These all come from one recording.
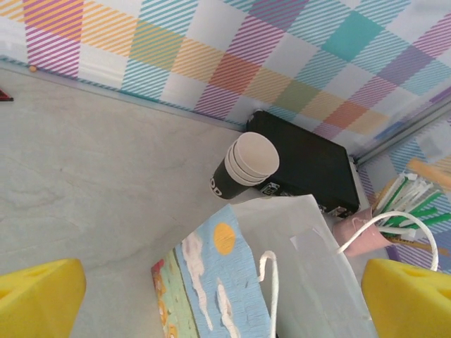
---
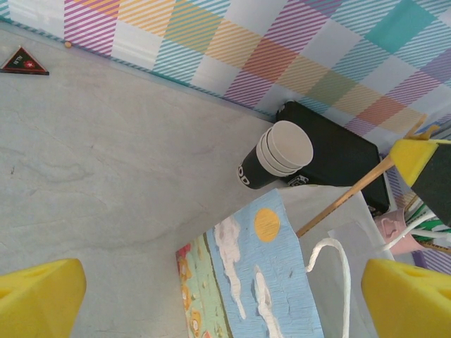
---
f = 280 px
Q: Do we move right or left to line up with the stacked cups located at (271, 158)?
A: That's right.
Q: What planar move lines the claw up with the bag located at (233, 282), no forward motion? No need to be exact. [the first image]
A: Slide 1 centimetre right and 13 centimetres down.
